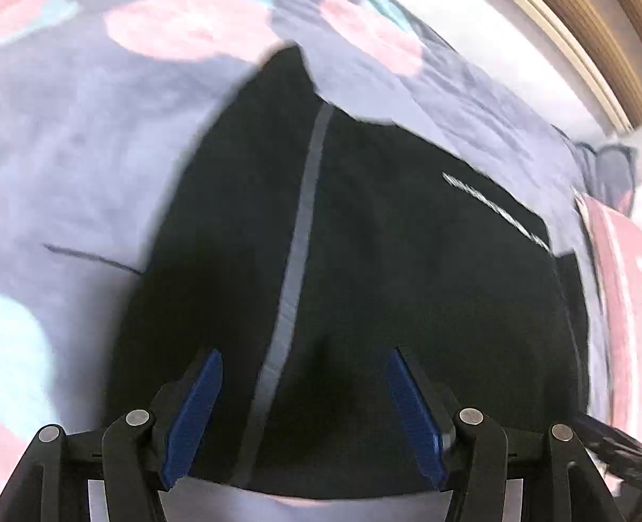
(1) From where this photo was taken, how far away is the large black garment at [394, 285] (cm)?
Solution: 18.3 cm
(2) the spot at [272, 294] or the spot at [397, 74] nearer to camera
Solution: The spot at [272, 294]
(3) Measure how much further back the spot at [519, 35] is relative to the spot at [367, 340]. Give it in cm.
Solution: 36.0 cm
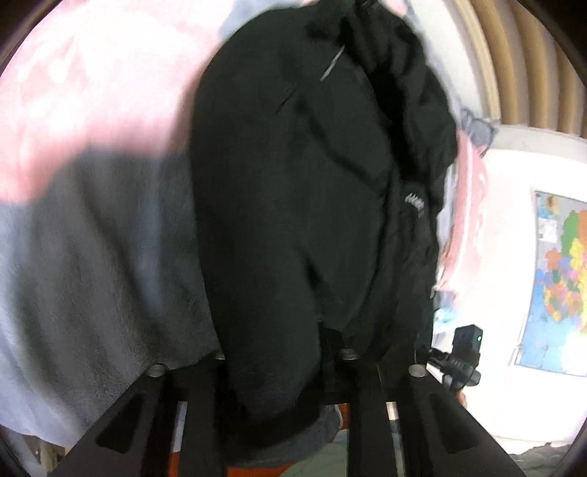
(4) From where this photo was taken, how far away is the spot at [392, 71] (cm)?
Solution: 17.5 cm
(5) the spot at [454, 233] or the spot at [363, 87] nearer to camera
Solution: The spot at [363, 87]
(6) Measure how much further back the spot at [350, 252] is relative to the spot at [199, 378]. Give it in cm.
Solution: 13.7 cm
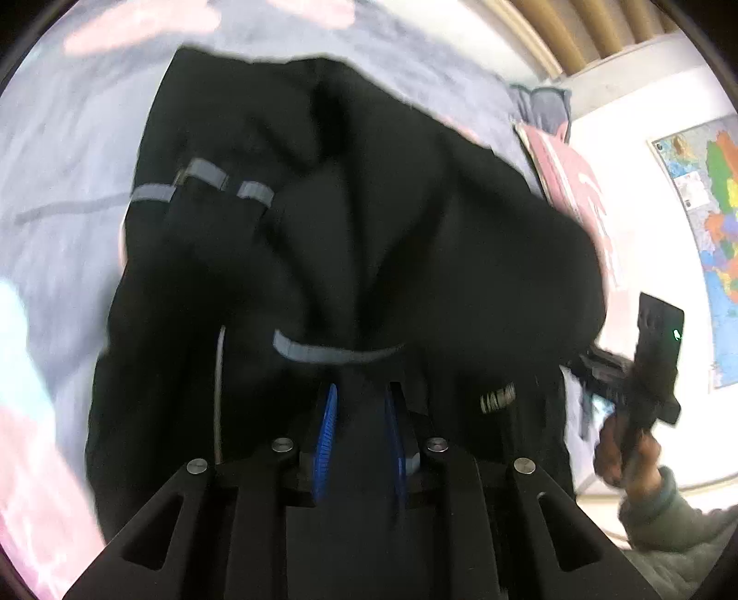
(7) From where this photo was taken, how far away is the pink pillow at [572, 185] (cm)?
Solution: 55.2 cm
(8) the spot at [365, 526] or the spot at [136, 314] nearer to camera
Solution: The spot at [136, 314]
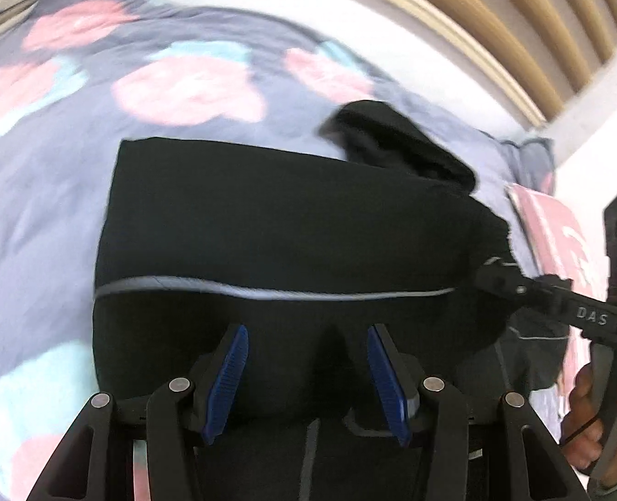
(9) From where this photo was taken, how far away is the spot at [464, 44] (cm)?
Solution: 52.9 cm
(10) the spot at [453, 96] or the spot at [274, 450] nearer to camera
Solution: The spot at [274, 450]
